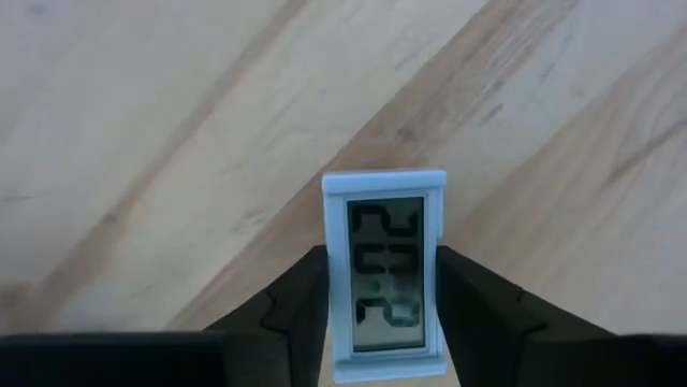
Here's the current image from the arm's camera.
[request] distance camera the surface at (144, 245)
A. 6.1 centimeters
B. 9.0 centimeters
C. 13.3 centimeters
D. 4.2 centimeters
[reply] C
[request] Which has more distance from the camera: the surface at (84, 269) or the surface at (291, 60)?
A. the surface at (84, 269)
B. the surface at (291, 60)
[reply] A
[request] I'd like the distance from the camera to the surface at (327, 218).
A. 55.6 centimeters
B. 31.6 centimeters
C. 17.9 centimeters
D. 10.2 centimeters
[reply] D
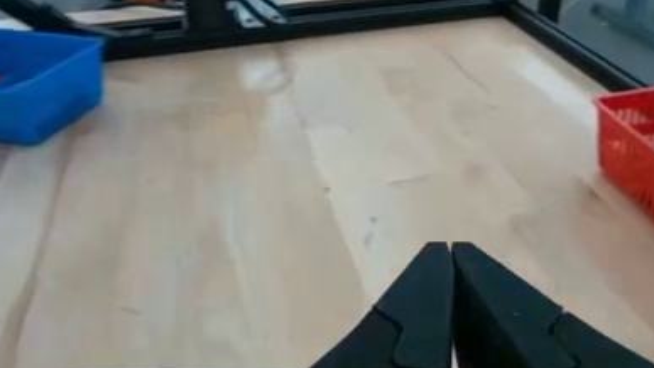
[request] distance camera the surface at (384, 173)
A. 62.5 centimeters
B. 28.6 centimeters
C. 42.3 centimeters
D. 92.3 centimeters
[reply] C
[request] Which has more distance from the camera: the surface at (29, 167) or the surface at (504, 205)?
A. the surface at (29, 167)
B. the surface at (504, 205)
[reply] A
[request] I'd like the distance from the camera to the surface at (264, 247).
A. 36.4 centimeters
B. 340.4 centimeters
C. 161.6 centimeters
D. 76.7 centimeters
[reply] A
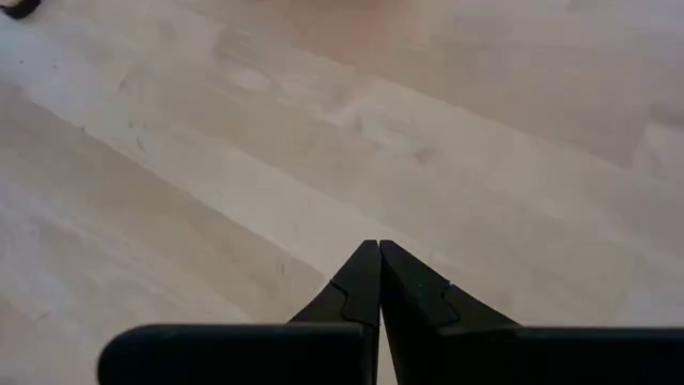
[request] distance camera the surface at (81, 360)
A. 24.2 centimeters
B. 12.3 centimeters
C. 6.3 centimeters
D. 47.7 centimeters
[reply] A
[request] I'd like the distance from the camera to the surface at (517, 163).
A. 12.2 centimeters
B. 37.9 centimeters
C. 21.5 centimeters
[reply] C
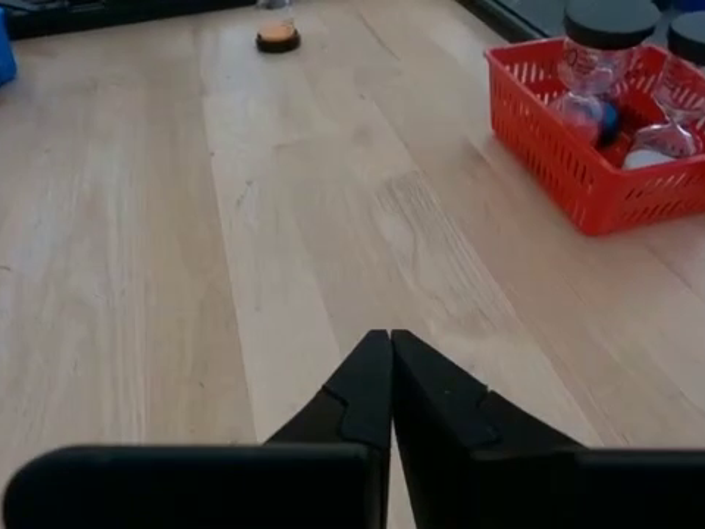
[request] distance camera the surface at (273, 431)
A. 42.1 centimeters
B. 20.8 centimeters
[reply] B
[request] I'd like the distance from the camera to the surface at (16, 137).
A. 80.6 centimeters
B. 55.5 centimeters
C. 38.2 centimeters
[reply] C
